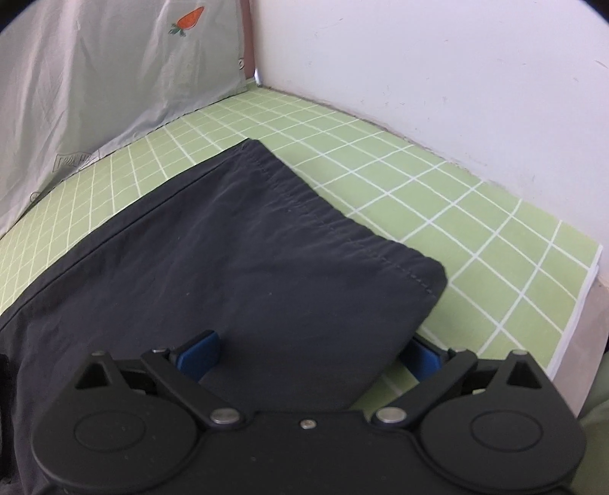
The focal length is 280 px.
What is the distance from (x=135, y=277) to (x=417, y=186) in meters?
0.288

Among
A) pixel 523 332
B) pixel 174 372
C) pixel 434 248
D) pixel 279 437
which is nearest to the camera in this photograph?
pixel 279 437

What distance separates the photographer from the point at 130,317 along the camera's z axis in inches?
6.35

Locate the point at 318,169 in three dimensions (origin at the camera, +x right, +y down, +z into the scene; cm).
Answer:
(0.8, -10.9, 32.0)

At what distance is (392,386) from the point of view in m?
0.149

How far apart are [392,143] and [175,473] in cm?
40.0

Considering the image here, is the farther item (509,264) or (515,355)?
(509,264)

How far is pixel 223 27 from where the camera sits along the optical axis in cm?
38.6

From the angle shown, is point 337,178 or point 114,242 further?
point 337,178

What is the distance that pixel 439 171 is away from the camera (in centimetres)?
30.9

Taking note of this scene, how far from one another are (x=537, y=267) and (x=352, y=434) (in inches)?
10.42

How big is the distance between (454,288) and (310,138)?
0.940 ft

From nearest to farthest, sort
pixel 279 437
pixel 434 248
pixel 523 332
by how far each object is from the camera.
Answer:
pixel 279 437 < pixel 523 332 < pixel 434 248

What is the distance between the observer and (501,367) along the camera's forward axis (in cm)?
6.5

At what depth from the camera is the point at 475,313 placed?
18.8 centimetres

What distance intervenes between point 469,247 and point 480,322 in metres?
0.079

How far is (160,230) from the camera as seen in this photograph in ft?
0.665

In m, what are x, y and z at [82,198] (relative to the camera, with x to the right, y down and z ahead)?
(-0.402, -0.111, 0.365)

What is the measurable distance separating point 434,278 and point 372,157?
0.759ft

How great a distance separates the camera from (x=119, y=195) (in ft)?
1.127

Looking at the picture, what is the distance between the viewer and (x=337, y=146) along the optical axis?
13.90 inches

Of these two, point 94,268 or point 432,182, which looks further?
point 432,182

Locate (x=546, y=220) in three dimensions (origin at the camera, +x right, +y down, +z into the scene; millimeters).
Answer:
(280, -50, 247)
